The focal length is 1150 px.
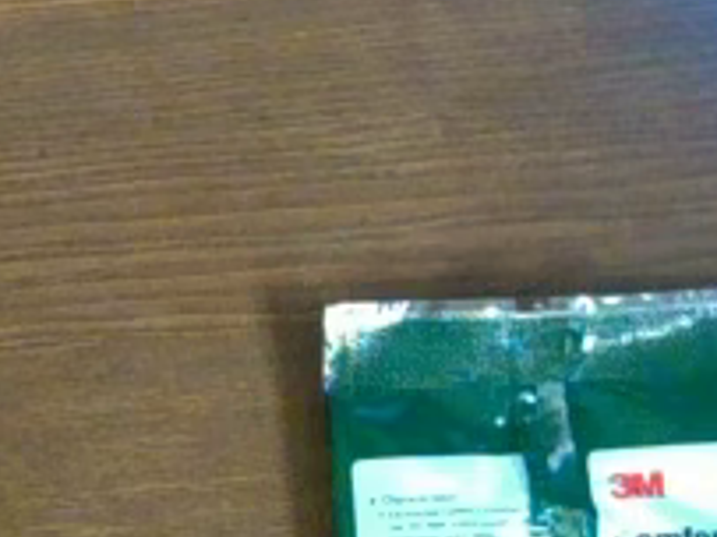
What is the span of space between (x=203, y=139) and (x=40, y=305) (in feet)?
0.234

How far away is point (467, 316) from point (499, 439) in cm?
3.8

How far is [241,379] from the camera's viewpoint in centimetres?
34.3

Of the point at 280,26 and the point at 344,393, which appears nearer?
the point at 344,393

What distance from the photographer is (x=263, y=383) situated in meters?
0.344

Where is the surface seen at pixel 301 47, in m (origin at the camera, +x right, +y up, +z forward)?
(-0.019, 0.067, 0.368)

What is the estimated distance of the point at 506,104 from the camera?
375 millimetres

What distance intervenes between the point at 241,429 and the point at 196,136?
91 millimetres

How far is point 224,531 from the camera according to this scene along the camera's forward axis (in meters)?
0.333

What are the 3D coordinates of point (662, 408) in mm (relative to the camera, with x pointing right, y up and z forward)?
(86, -41, 351)

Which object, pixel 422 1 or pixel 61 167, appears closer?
pixel 61 167

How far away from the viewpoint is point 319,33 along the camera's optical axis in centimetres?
36.9

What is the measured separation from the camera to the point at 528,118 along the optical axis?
1.230 feet

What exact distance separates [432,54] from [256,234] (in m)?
0.079

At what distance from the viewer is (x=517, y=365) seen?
0.347 metres

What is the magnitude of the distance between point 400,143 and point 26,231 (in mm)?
117

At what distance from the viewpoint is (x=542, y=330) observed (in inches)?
13.83

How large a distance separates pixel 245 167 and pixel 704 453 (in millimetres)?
158

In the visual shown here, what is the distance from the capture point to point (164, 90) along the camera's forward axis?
35.7cm

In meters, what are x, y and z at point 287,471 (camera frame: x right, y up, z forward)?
(-0.022, -0.060, 0.340)
